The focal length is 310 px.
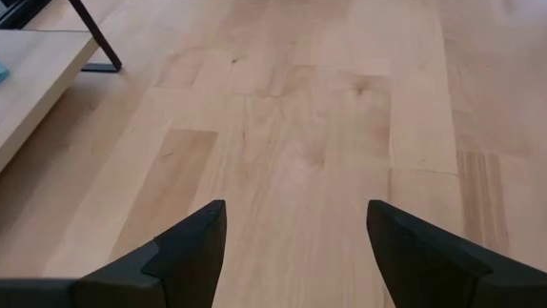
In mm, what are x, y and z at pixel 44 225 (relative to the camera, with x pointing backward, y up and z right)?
(-236, -56, -181)

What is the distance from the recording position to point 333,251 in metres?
0.197

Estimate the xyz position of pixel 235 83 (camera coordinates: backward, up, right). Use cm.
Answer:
(-30.0, 6.8, -3.7)

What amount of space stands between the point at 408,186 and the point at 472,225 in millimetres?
44

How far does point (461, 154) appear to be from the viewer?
224 mm

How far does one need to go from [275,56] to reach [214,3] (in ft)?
0.458

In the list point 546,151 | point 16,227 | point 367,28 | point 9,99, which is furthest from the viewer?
point 367,28

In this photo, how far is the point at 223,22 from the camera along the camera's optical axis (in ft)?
1.186

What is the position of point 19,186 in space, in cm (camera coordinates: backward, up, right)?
(-26.2, -2.8, -22.3)

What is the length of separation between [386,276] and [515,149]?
194mm

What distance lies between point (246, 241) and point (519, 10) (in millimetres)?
337

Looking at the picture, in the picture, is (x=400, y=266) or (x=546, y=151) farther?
(x=546, y=151)

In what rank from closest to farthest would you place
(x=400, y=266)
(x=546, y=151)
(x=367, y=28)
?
1. (x=400, y=266)
2. (x=546, y=151)
3. (x=367, y=28)

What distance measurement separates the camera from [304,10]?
1.158ft

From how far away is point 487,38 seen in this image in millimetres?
288

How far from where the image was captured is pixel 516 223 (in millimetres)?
192

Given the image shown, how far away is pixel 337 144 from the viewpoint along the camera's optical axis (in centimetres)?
24.4

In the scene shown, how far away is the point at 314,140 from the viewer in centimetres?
24.9

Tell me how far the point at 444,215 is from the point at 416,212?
1.7 cm

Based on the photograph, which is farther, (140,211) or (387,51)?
(387,51)

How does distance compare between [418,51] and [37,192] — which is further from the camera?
[418,51]

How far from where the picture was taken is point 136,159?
0.859 feet

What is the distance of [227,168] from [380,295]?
0.139 metres
